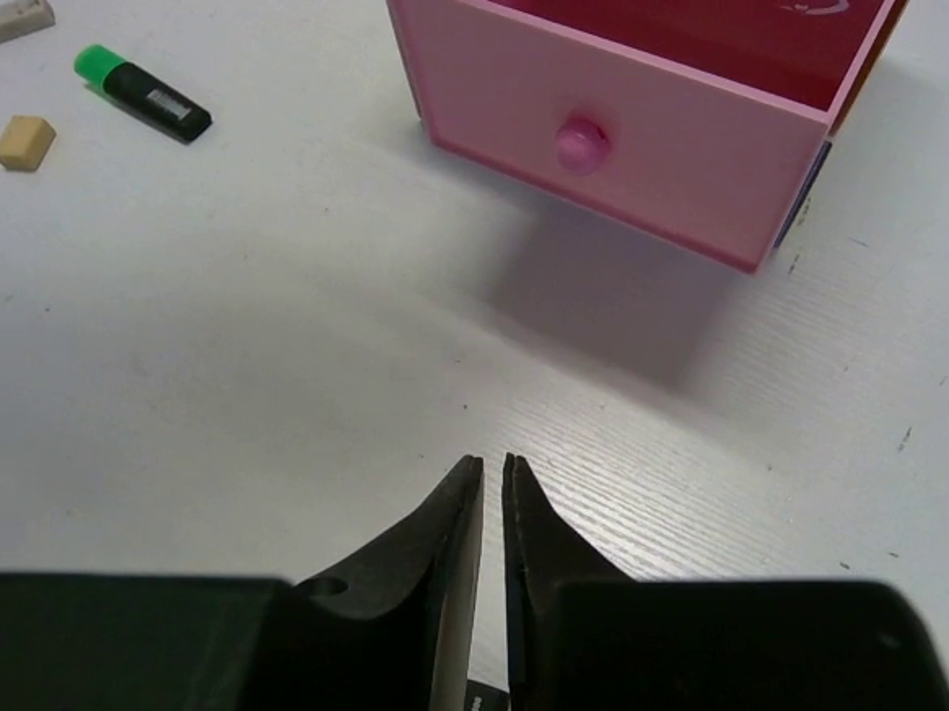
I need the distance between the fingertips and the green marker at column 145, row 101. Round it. 0.40 m
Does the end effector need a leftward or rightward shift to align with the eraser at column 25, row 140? Left
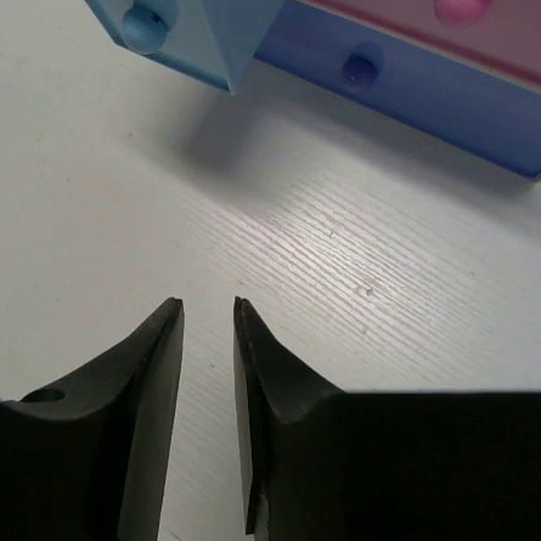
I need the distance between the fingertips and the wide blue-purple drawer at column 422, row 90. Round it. 0.18 m
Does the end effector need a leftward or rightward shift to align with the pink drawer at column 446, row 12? Right
